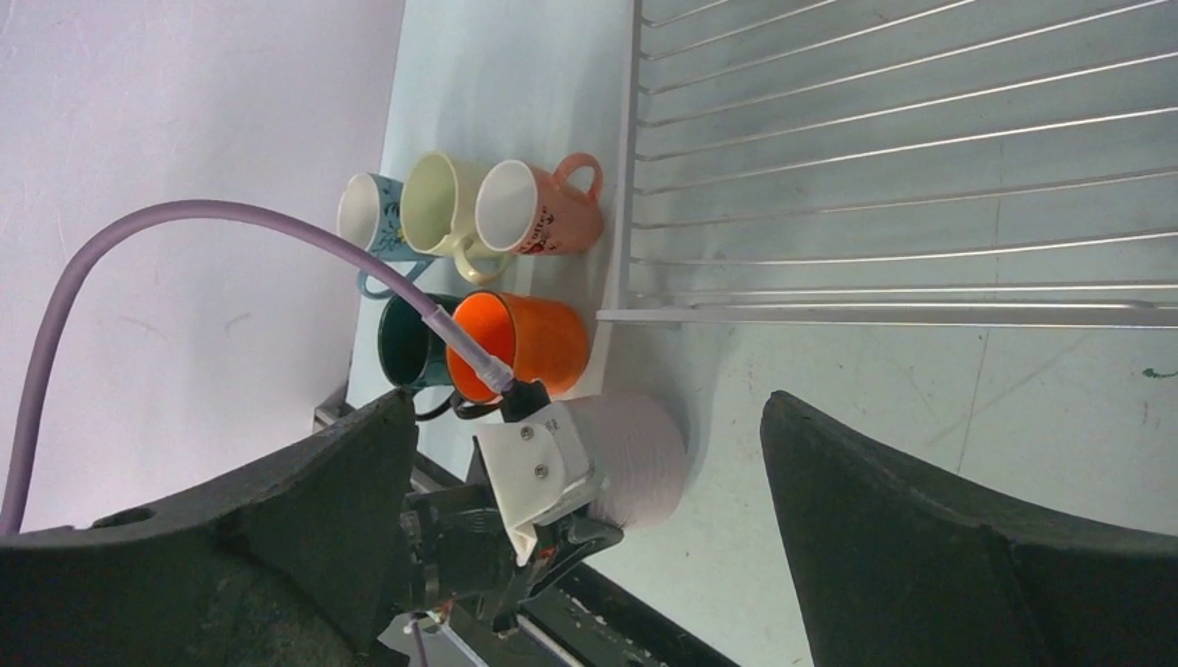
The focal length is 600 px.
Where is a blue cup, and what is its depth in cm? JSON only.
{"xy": [366, 221], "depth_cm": 57.1}
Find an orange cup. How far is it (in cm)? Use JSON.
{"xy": [525, 327], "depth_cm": 45.0}
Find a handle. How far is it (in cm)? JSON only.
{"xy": [578, 160], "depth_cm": 43.0}
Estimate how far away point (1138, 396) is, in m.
0.276
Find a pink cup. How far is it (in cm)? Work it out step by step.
Pixel: (538, 218)
Endpoints: (475, 206), (596, 202)
Size in pixels = sqrt((596 - 475)**2 + (206 - 202)**2) = 121 px
True size ~ 9.5 cm
Distance = focal length * true size / size in pixels = 600 * 9.5 / 121 = 47.1 cm
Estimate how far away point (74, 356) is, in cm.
62.9
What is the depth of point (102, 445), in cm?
66.6
